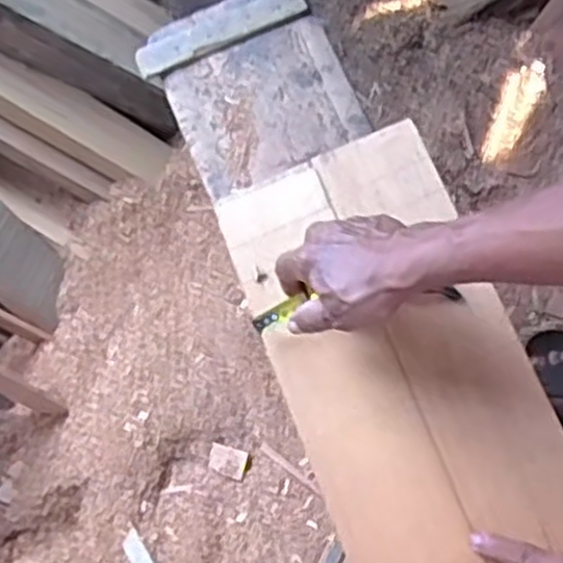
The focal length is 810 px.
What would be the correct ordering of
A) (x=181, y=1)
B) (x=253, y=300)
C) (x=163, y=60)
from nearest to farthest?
(x=253, y=300) → (x=163, y=60) → (x=181, y=1)

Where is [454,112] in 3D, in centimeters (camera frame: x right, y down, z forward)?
(31.2, -30.5, 143.1)

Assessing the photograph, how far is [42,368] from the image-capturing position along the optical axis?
1143mm

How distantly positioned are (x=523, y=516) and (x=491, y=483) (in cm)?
3.6

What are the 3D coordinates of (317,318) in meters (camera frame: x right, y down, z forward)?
(0.029, 0.029, 0.638)

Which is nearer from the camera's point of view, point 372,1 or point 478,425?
point 478,425

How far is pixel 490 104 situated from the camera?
1.434m

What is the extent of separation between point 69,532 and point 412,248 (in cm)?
72.0

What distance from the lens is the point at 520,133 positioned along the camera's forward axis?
1.415m

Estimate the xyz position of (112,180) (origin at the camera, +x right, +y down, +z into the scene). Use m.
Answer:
(-0.266, -0.162, 1.323)

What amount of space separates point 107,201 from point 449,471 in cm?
81.5

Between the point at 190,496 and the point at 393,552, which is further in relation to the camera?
the point at 190,496

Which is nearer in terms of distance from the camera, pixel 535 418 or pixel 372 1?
pixel 535 418

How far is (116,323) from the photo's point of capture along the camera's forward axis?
120.4cm

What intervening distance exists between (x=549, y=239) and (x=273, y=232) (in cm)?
34.1

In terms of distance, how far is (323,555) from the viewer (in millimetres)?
913

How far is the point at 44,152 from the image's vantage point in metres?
1.262

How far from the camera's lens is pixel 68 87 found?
4.190ft

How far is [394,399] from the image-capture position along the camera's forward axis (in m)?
0.700

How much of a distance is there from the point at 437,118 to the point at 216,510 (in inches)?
31.05

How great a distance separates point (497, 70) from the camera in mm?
1447

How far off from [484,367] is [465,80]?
89.0 centimetres

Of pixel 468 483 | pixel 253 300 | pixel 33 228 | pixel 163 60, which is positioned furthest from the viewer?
pixel 33 228
